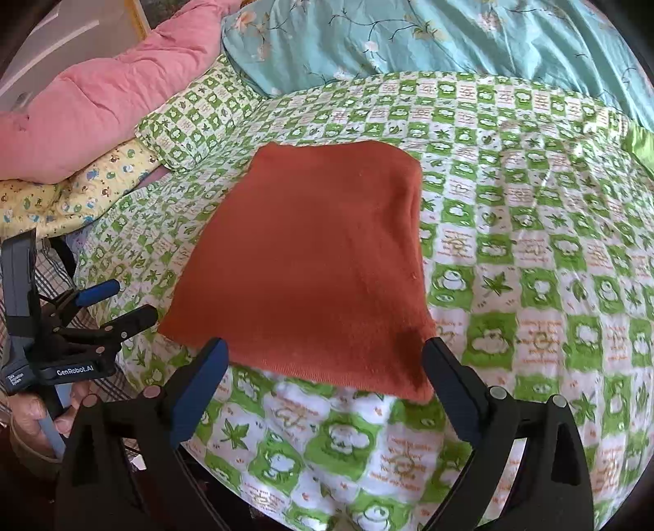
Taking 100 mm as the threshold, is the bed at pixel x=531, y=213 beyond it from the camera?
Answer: yes
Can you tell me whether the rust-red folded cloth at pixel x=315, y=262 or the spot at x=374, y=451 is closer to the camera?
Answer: spot at x=374, y=451
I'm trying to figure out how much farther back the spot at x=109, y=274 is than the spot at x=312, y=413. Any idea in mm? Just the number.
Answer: 208
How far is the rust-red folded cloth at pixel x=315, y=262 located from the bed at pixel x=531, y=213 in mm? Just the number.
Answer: 241
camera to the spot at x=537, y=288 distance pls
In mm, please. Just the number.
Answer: 148
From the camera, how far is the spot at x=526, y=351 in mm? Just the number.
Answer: 125
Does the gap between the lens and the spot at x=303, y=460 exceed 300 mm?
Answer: no
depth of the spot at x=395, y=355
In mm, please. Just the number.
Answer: 141
